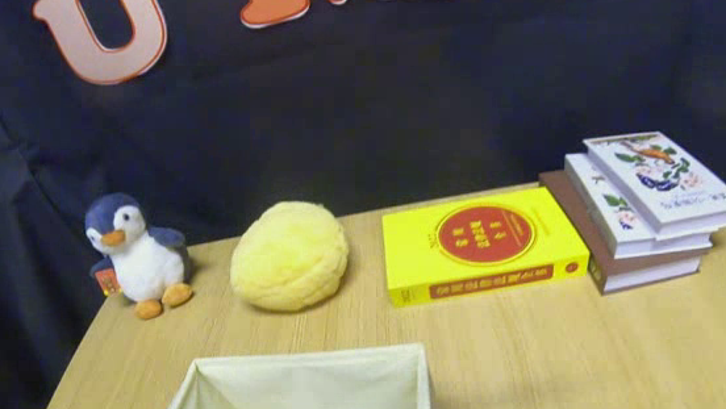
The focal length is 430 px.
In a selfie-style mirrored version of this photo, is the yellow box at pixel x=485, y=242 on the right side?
no
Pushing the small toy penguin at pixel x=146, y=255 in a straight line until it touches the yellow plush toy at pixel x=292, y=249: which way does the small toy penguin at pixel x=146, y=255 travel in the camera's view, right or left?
right
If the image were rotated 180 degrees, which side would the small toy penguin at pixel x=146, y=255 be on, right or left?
right
